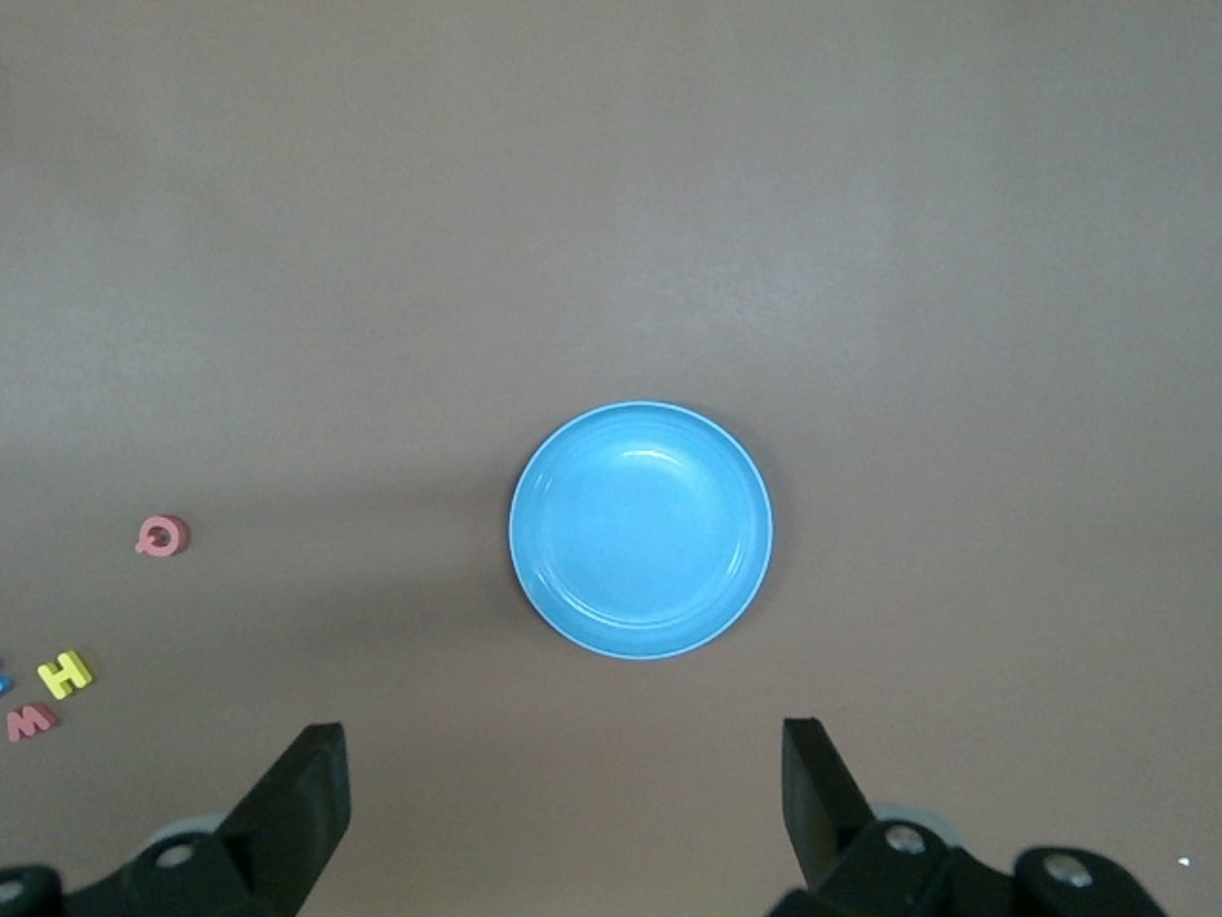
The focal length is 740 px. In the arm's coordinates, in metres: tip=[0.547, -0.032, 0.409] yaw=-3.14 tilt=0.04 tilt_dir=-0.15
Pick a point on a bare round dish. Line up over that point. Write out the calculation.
Bare round dish: at (642, 530)
Going straight down, the gripper lands at: (619, 481)
Offset right in the picture ≈ 0.017 m
Offset up in the picture ≈ -0.038 m
Picture right, in the arm's axes = (cos(yaw), sin(yaw)) = (cos(-3.14), sin(-3.14)) = (-1.000, -0.002)
Picture up, in the arm's axes = (-sin(yaw), cos(yaw)) = (0.002, -1.000)
Move = offset right × picture right + offset up × picture up = 0.017 × (-1.000, -0.002) + (-0.038) × (0.002, -1.000) = (-0.017, 0.038) m
Goal = tip + move = (0.547, -0.032) + (-0.017, 0.038) = (0.530, 0.006) m
Distance to move = √((-0.017)² + 0.038²) = 0.042 m
Lined up before moving (within 0.02 m)? 0.042 ≥ 0.02, so no
